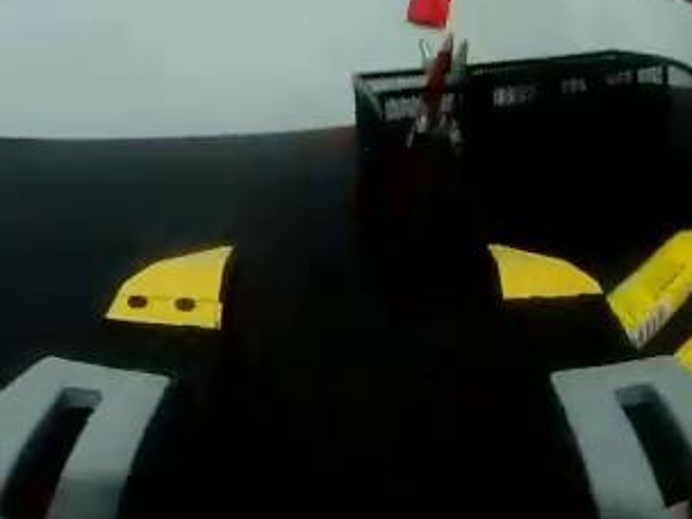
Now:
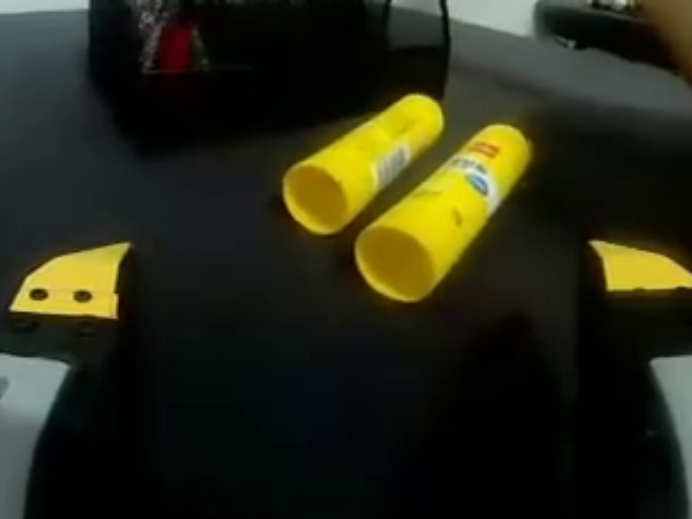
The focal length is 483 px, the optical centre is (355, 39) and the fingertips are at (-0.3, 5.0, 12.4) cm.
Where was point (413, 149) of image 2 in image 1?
[676, 301]
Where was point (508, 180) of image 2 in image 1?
out of view
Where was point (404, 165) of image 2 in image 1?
[663, 322]
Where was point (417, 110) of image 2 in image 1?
[686, 251]
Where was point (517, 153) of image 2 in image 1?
out of view
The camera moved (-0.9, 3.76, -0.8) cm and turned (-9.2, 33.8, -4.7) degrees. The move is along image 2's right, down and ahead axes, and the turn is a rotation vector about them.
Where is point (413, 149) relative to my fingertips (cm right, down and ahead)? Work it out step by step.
Same point in image 1: (676, 301)
Lens distortion: too large to triangulate
Estimated depth ~ 21.7 cm
Right of the camera ~ 2.6 cm
Down from the camera ~ 5.1 cm
From the fingertips = (right, down, depth) - fingertips = (2.6, 5.1, 21.7) - (-0.3, 5.0, 12.4) = (2.9, 0.1, 9.3) cm
Would closing now pinch that exact spot? no
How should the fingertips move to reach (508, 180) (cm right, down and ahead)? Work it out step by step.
Same point in image 1: out of view, so can't triangulate
Estimated depth ~ 19.1 cm
Right of the camera ~ 6.5 cm
Down from the camera ~ 6.0 cm
From the fingertips = (right, down, depth) - fingertips = (6.5, 6.0, 19.1) - (-0.3, 5.0, 12.4) = (6.8, 1.0, 6.7) cm
Would closing now pinch that exact spot? no
